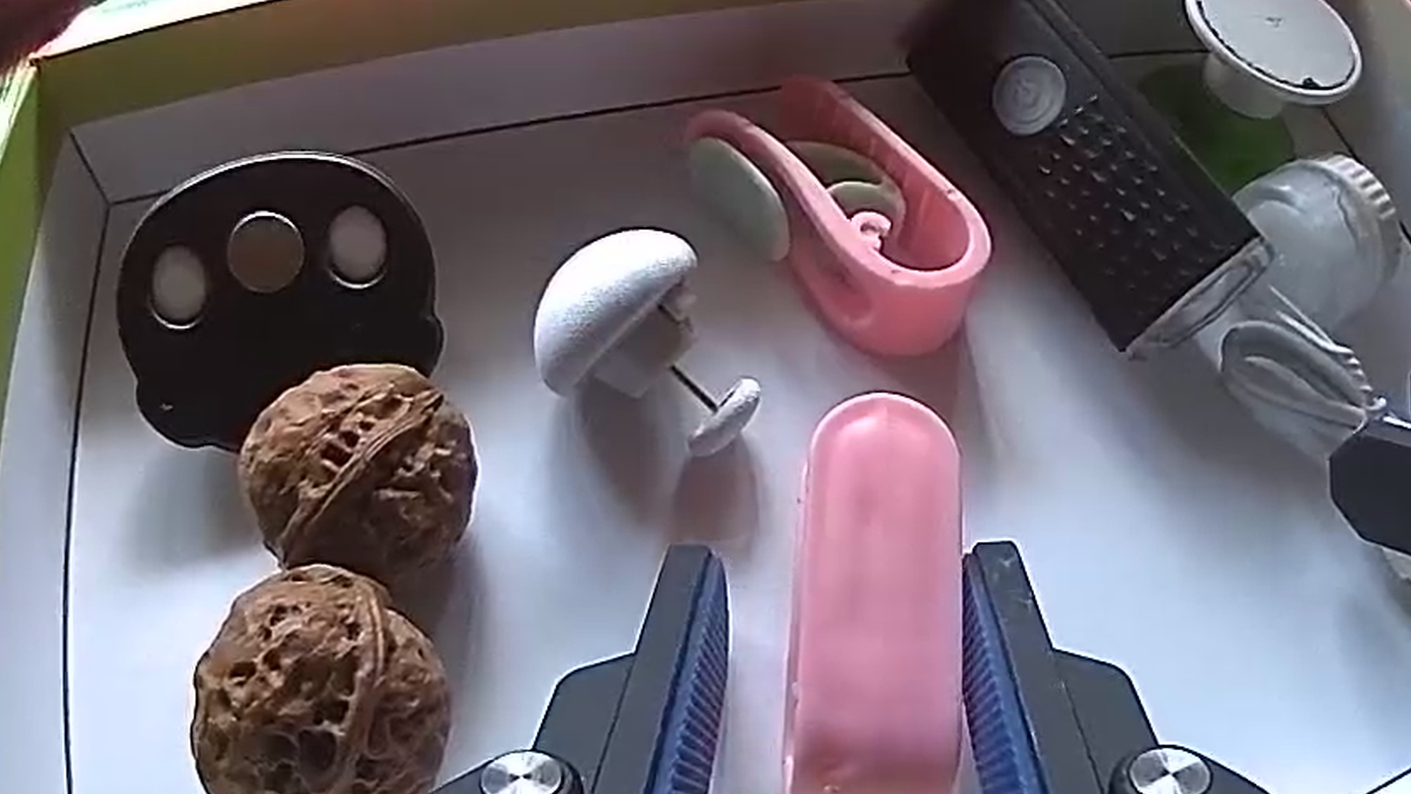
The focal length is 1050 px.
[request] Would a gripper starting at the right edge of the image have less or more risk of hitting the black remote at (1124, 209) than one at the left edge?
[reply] more
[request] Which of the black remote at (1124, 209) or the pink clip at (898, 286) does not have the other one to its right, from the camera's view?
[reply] the black remote
